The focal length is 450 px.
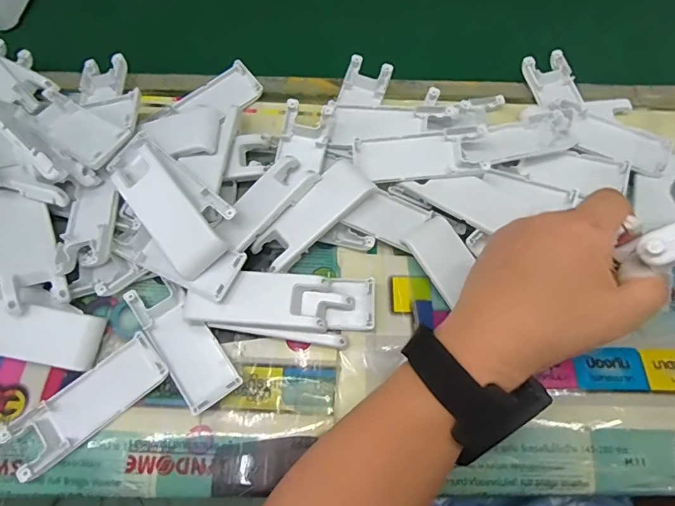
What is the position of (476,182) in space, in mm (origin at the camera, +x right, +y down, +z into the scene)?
(110, -56, 360)

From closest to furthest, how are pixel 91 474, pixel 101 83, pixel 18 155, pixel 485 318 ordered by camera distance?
pixel 485 318
pixel 91 474
pixel 18 155
pixel 101 83

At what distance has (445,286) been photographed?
1.123 ft

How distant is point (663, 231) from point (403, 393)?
6.25 inches

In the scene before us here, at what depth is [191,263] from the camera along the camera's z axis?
1.066 feet

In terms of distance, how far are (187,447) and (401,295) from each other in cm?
18.7

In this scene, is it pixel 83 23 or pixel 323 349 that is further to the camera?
pixel 83 23

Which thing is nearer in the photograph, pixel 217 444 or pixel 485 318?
pixel 485 318

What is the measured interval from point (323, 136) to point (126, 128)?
153 mm

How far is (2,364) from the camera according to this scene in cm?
32.1

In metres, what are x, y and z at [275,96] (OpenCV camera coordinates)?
(-0.057, -0.144, 0.418)

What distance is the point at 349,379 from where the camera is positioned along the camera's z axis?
329mm

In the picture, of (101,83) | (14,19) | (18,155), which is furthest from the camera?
(14,19)

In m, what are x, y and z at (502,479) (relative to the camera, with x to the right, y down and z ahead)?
(0.112, 0.154, 0.308)

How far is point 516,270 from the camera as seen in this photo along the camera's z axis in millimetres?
240

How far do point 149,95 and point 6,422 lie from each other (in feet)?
0.93

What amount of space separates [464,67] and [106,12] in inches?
18.58

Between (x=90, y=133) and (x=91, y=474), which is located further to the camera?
(x=90, y=133)

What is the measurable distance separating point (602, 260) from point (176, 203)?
10.46 inches

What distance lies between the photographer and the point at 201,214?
32.7cm

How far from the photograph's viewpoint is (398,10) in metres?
0.62

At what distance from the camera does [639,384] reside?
33.1 centimetres

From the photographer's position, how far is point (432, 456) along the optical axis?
0.24 metres
